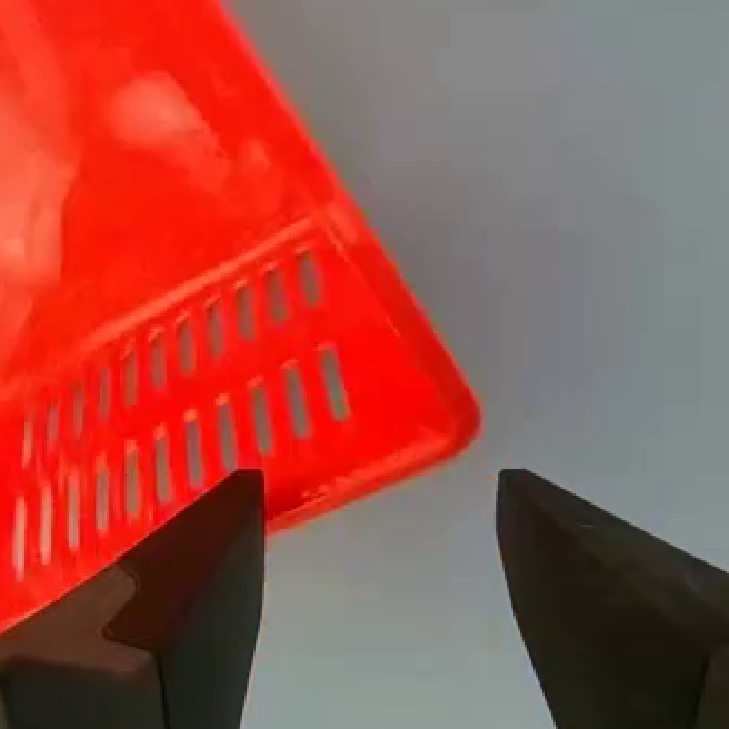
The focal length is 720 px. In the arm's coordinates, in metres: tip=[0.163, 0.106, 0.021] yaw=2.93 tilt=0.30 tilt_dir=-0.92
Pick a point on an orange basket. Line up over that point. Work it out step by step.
Orange basket: pixel (5, 296)
Going straight down, the gripper lands at: (388, 496)
Error right in the image ~ -0.092 m
Error up in the image ~ 0.030 m
Image right, in the arm's axes = (cos(yaw), sin(yaw)) = (cos(2.93), sin(2.93)) = (-0.978, 0.210)
Image up, in the arm's axes = (-sin(yaw), cos(yaw)) = (-0.210, -0.978)
Move = error right * image right + error up * image up = -0.092 * (-0.978, 0.210) + 0.030 * (-0.210, -0.978) = (0.084, -0.049) m
Goal = tip + move = (0.163, 0.106) + (0.084, -0.049) = (0.247, 0.057) m
Distance to move = sqrt(0.084**2 + (-0.049)**2) = 0.097 m
Lined up already (within 0.02 m)? 0.097 >= 0.02, so no
